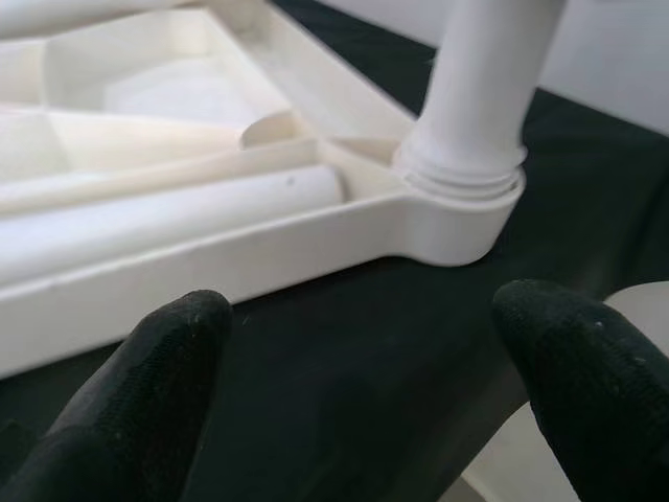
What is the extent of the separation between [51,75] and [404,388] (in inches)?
10.45

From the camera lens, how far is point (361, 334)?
165mm

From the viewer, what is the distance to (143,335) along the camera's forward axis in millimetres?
73

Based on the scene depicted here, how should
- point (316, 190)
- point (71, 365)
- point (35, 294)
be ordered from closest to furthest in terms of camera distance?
point (35, 294)
point (71, 365)
point (316, 190)

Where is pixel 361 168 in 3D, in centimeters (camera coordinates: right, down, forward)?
(0.9, -3.5, 17.8)

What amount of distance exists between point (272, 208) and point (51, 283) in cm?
8.0

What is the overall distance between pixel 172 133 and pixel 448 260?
0.440ft

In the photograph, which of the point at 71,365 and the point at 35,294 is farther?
the point at 71,365

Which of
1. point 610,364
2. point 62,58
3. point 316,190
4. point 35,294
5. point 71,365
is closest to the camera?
point 610,364

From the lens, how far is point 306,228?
14.7cm

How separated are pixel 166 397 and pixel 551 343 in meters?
0.067

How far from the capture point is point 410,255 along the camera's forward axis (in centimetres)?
19.2

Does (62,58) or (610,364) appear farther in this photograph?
(62,58)

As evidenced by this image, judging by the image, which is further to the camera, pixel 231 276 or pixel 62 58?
pixel 62 58

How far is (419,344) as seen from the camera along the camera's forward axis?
6.52 inches

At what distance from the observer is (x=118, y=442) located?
5.6cm

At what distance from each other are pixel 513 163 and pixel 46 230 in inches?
6.74

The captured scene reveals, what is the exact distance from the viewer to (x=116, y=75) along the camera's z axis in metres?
0.284

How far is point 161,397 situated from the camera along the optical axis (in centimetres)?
6.5

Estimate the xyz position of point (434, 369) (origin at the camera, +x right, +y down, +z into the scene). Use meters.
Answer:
(0.036, 0.045, 0.159)

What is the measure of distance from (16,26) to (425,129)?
277mm

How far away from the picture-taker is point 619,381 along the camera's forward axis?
6.2 cm

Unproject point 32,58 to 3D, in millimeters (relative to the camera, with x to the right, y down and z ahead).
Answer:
(-176, -111, 236)
